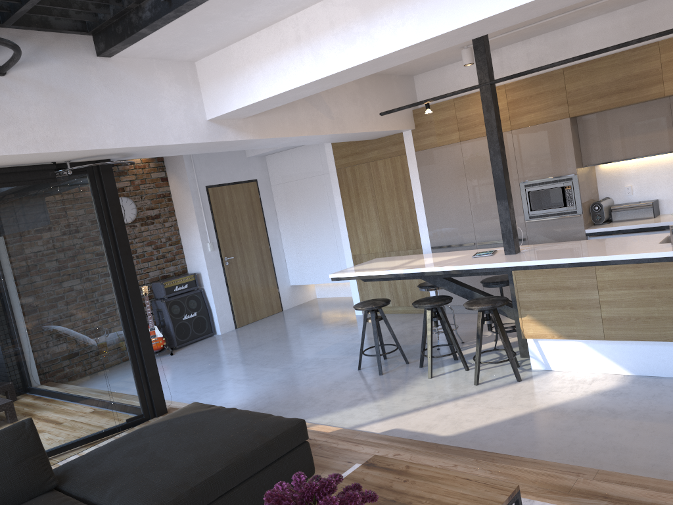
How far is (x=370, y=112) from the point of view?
20.3ft

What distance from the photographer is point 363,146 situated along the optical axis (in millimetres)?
7354

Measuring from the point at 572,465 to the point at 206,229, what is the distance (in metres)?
6.31

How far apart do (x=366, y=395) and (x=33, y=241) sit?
110 inches

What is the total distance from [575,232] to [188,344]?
5201mm

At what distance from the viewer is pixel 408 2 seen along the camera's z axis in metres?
3.27

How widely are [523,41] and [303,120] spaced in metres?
2.51

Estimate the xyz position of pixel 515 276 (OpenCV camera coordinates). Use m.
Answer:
(1.40, 0.12, 4.55)

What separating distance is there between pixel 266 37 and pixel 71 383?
287 centimetres

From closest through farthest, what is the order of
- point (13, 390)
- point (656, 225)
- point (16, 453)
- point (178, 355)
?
point (16, 453)
point (13, 390)
point (656, 225)
point (178, 355)

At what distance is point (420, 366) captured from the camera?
527 cm

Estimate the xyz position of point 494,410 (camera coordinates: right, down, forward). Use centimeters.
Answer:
(110, 104, 406)

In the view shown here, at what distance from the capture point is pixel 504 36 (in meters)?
5.64

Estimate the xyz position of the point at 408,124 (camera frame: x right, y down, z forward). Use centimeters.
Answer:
(83, -158, 673)

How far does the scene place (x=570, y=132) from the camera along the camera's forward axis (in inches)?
227

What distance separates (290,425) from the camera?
302 cm

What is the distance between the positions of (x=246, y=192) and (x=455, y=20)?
6.14 meters

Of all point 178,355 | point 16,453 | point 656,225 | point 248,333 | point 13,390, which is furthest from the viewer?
point 248,333

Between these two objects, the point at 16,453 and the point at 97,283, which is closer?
the point at 16,453

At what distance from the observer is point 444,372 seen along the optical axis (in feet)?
16.5

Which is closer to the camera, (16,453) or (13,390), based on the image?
(16,453)

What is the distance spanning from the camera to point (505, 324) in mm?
5613

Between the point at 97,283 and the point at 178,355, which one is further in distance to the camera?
the point at 178,355
